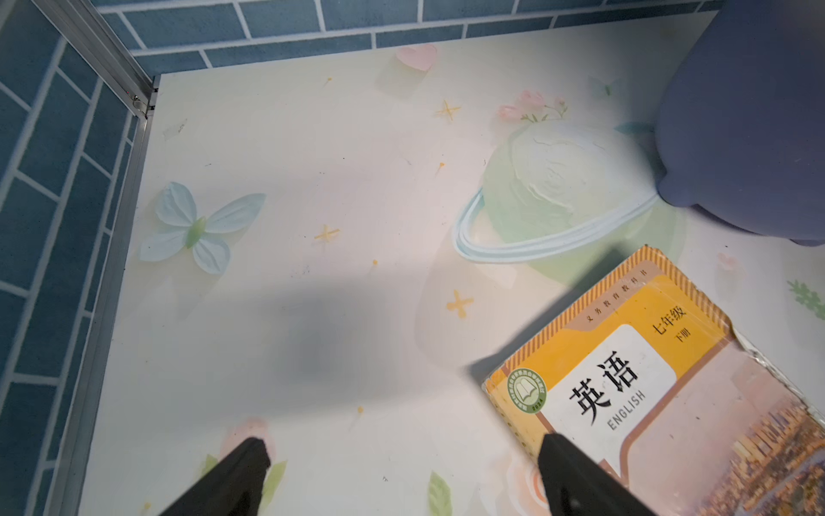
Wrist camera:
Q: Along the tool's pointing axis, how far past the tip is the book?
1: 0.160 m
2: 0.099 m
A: 2
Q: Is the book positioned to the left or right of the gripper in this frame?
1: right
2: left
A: 1
